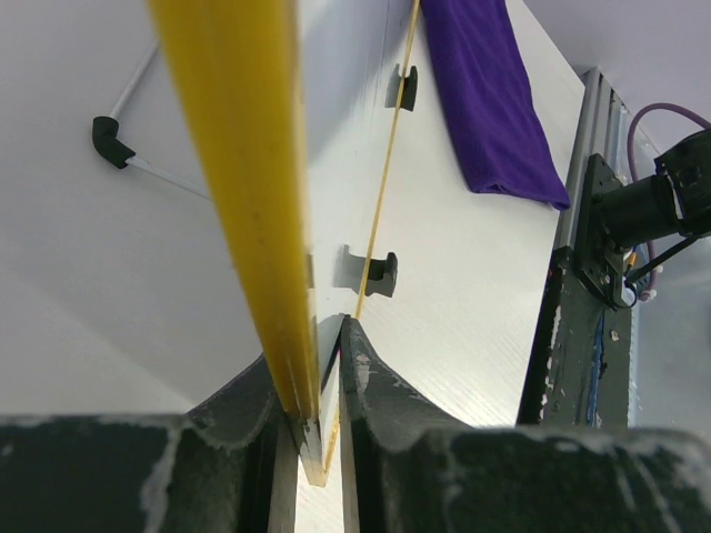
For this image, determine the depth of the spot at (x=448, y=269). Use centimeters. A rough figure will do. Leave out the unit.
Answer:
35
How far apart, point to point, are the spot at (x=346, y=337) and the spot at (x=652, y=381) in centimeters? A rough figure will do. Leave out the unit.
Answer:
51
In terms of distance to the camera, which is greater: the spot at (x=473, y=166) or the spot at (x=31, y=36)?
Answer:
spot at (x=473, y=166)
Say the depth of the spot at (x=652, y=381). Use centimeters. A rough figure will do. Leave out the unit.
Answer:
51
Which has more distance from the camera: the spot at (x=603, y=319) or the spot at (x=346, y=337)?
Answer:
spot at (x=603, y=319)
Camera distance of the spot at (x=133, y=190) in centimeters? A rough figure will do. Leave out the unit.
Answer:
22
